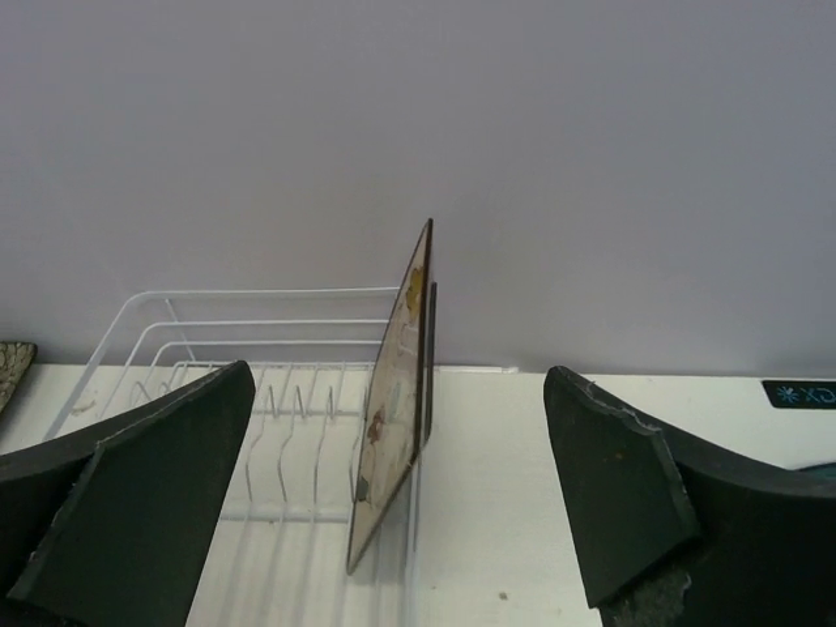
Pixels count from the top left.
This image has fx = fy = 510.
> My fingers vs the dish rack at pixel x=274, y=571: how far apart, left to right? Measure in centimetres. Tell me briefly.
I'd say 11.4 centimetres to the left.
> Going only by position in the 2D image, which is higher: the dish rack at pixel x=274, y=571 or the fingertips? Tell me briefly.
The fingertips are higher in the 2D image.
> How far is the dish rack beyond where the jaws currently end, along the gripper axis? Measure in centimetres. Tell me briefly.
2.4 centimetres in the pointing direction.
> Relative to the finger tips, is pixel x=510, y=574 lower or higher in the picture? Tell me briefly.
In the picture, pixel x=510, y=574 appears lower than the finger tips.
